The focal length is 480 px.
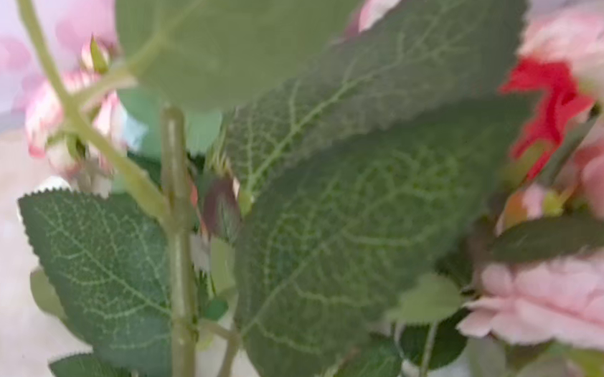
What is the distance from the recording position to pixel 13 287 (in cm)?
32.8

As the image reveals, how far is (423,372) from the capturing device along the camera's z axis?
0.29 metres

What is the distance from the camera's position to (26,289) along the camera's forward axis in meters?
0.33

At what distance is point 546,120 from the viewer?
10.15 inches

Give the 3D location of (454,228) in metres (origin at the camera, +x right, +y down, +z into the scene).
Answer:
(0.017, 0.005, 0.065)

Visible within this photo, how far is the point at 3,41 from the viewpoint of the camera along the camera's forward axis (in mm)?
370

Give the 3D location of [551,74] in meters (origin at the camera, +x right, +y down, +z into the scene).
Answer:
(0.108, -0.047, 0.262)

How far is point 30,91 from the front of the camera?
1.371 ft

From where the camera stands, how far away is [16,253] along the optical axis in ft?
1.12

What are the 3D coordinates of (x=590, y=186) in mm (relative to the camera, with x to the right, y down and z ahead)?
(145, 1, 302)

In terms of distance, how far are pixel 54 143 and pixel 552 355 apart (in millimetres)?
335

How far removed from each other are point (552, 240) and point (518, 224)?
0.02 m

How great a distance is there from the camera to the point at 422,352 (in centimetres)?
28.8

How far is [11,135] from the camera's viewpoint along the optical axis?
1.307 feet
